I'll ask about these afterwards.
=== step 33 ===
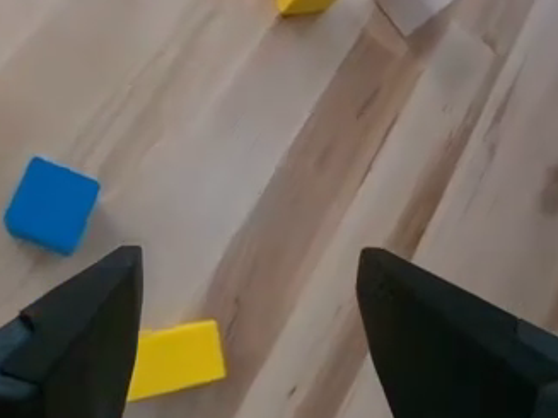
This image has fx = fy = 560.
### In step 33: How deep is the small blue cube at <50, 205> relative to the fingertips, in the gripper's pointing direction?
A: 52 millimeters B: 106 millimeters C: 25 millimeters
B

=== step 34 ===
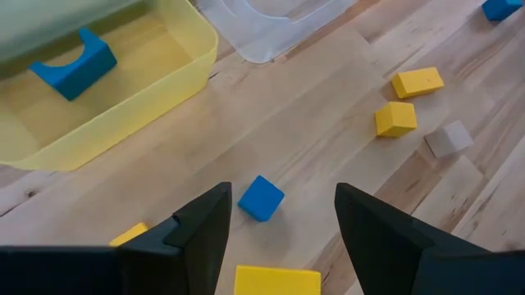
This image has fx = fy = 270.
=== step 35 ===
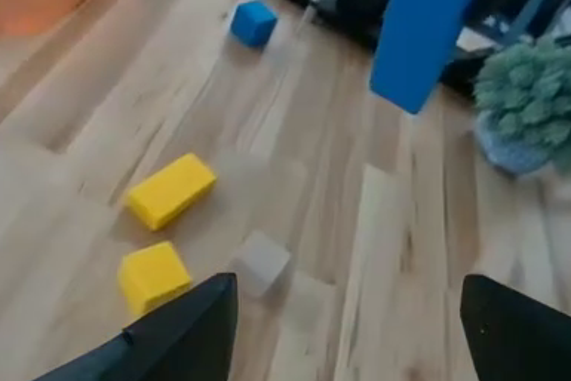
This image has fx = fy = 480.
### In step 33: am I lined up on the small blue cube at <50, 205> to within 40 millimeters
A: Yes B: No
B

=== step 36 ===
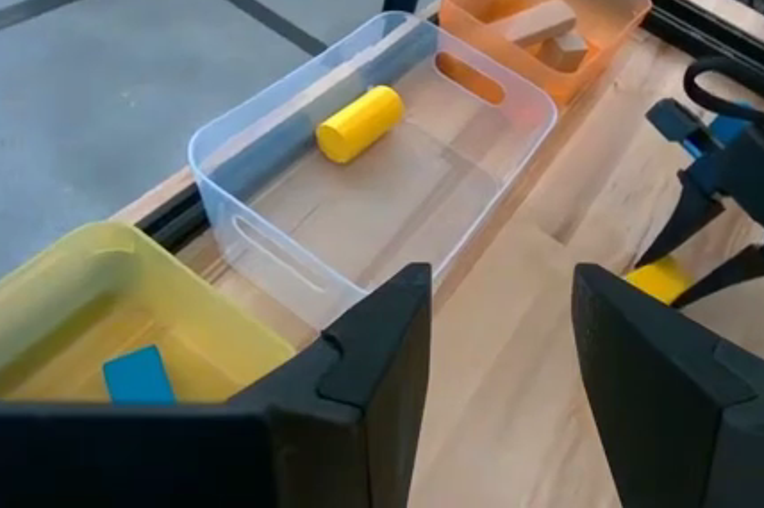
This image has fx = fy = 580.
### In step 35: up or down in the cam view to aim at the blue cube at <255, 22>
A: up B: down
A

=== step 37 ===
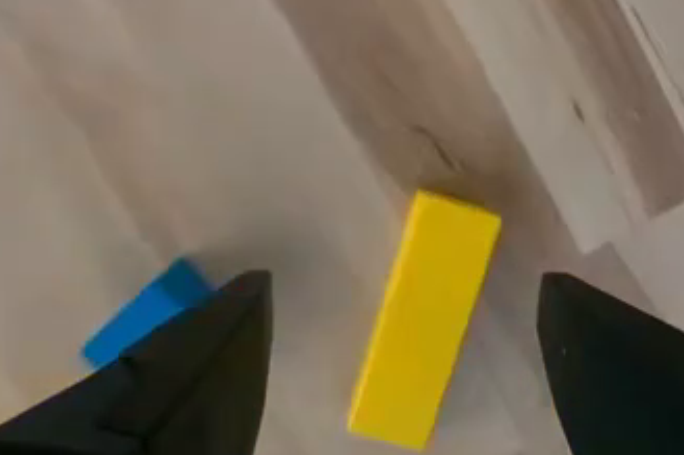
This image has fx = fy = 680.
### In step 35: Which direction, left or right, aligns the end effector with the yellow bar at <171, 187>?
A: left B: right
A

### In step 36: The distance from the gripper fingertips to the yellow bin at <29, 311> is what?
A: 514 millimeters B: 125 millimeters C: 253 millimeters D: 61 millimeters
C

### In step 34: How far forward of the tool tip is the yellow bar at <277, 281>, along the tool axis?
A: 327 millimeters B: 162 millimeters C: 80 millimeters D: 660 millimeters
C

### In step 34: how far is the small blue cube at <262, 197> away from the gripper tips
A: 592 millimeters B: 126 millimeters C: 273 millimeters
B

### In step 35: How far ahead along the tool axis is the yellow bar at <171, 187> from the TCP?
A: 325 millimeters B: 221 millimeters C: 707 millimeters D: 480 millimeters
B

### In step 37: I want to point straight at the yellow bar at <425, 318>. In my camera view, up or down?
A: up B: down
B

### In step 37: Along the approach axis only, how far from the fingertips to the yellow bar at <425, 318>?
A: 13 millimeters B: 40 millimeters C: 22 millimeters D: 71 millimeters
D

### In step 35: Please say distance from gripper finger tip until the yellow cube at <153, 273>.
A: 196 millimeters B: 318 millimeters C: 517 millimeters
A

